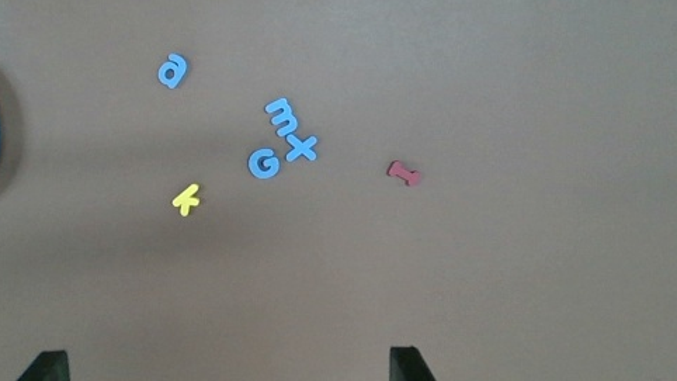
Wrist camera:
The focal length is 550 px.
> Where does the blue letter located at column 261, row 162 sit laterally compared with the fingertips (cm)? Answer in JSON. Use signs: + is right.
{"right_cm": 0.9}
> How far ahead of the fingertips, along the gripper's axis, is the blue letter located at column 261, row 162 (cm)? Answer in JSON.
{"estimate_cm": 41.8}
